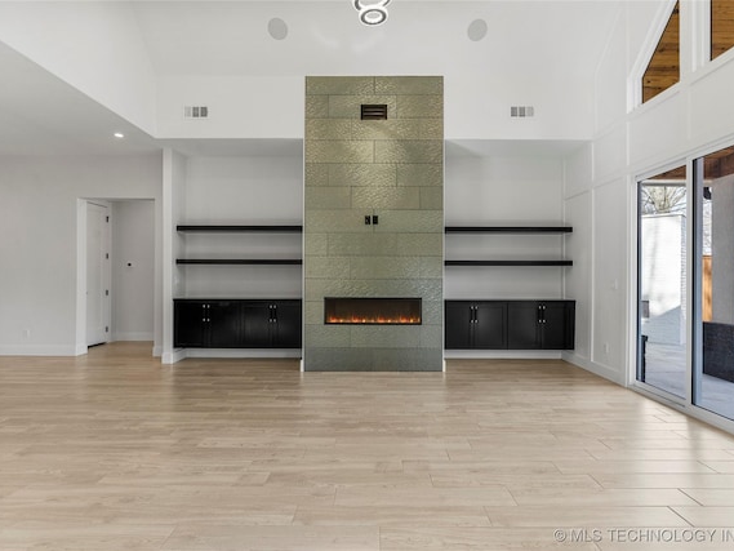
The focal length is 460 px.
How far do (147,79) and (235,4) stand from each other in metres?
1.50

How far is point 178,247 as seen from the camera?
6.67 metres

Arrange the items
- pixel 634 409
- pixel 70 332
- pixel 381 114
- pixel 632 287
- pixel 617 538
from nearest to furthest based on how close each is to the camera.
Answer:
pixel 617 538 < pixel 634 409 < pixel 632 287 < pixel 381 114 < pixel 70 332

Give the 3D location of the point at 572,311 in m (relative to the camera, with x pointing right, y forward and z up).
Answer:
(2.86, 6.34, -0.50)

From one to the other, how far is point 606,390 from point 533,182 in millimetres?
3296

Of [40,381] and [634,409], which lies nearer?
[634,409]

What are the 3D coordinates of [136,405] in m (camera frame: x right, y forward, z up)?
(-2.11, 4.25, -1.19)

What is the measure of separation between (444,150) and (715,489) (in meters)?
4.73

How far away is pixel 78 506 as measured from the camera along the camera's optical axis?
241cm

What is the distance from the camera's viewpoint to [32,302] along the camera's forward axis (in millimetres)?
6977

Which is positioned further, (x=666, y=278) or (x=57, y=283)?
(x=57, y=283)

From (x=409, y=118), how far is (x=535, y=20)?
1.80 meters

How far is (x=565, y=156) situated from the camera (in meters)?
6.68

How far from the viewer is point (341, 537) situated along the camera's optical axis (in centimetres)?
210

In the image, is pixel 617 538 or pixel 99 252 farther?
pixel 99 252

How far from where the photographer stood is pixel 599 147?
18.6 ft

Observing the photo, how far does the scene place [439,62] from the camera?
18.8ft

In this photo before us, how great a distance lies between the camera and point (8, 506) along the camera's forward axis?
2.42 m

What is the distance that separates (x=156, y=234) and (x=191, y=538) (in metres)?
5.88

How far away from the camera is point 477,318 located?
638 cm

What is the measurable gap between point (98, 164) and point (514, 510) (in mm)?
7282

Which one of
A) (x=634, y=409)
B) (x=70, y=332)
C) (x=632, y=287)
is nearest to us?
(x=634, y=409)

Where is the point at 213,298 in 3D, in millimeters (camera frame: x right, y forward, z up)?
(-2133, 6438, -323)
